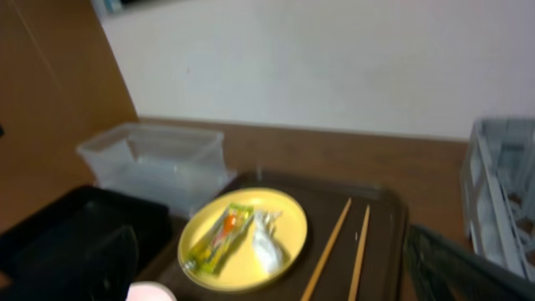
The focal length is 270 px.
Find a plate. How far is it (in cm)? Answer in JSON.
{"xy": [242, 276], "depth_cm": 34.3}
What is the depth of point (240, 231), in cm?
40.7
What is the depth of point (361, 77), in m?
0.577
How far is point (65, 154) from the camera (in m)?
0.828
